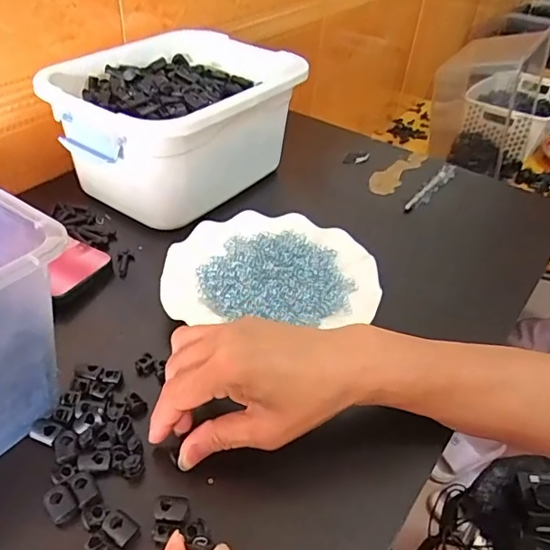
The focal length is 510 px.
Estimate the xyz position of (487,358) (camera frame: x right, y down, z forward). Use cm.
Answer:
(14.9, 5.9, 35.9)

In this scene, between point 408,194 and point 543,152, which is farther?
point 543,152

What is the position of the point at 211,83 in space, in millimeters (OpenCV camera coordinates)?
(-72, -211, 582)

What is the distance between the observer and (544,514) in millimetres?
696

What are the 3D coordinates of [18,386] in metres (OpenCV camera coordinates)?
(-0.159, 0.069, 0.302)

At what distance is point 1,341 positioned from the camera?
0.892 feet

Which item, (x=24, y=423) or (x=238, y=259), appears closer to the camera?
(x=24, y=423)

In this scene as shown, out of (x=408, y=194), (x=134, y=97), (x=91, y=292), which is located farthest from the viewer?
(x=408, y=194)

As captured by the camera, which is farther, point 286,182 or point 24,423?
point 286,182

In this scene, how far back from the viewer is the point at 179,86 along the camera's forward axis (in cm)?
54.1

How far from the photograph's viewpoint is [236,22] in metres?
0.738

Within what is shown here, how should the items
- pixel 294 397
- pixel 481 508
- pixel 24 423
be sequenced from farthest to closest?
1. pixel 481 508
2. pixel 24 423
3. pixel 294 397

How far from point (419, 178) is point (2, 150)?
46.6 cm

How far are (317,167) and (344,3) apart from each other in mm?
475

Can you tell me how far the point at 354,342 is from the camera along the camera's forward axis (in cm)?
32.2

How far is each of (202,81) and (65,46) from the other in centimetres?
14.4

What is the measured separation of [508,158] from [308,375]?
3.496ft

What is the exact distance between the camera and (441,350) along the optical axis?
34.9cm

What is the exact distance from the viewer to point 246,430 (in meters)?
0.300

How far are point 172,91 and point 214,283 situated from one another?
221 mm

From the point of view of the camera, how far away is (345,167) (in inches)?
25.71

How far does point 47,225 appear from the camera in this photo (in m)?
0.277

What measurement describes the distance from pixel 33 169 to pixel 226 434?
39.9 centimetres
